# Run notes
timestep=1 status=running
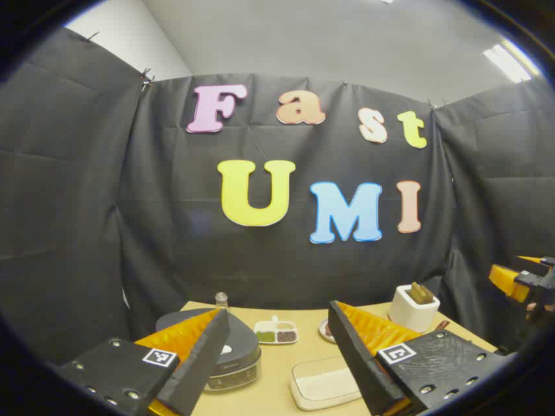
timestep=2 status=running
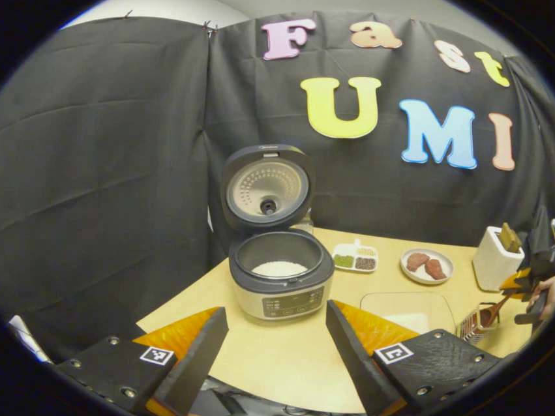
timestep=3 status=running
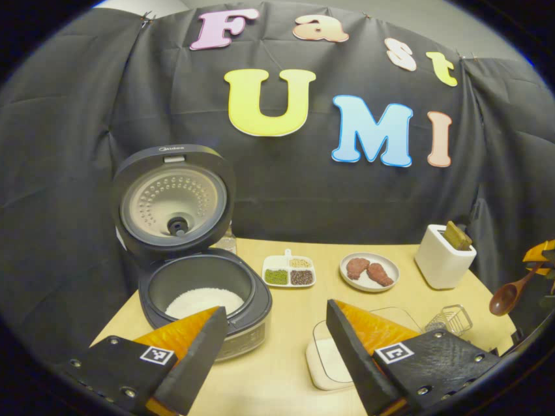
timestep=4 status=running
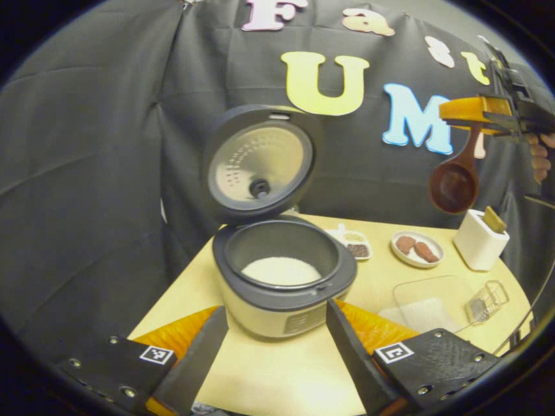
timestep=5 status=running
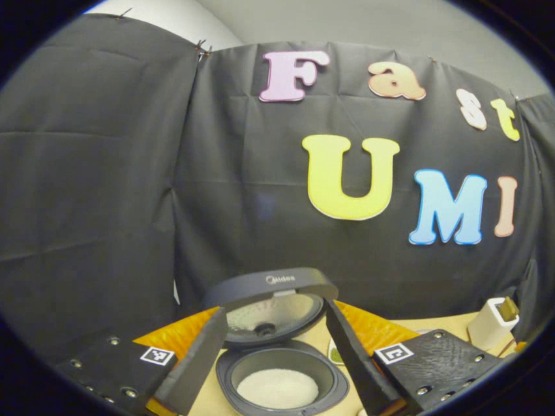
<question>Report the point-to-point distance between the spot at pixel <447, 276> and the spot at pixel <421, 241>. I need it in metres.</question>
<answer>0.253 meters</answer>
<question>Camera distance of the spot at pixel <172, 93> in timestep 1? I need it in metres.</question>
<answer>0.940 meters</answer>
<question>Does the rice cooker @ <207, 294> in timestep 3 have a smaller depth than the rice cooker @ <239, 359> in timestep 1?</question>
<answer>no</answer>
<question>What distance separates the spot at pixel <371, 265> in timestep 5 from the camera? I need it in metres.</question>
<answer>0.709 meters</answer>
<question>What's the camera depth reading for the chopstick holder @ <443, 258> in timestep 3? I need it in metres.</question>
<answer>0.498 meters</answer>
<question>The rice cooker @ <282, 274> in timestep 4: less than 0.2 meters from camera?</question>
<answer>no</answer>
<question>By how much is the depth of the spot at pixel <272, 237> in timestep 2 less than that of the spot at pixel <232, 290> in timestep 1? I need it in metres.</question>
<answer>0.333 meters</answer>
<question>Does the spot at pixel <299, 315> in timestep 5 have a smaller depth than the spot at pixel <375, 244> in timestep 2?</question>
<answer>yes</answer>
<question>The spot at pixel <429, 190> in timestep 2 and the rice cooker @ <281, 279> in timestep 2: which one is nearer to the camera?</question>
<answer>the rice cooker @ <281, 279> in timestep 2</answer>
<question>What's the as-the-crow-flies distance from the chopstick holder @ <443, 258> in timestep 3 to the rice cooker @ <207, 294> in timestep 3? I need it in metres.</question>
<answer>0.712 meters</answer>
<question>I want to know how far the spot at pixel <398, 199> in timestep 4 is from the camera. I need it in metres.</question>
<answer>0.832 meters</answer>
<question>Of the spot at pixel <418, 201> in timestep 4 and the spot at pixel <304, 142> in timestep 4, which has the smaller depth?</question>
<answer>the spot at pixel <304, 142> in timestep 4</answer>
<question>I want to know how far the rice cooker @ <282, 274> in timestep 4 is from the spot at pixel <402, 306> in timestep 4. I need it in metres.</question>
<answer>0.327 meters</answer>
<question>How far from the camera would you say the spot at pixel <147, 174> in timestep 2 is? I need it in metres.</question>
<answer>0.793 meters</answer>
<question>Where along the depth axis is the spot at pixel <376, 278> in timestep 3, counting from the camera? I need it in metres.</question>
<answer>0.600 meters</answer>
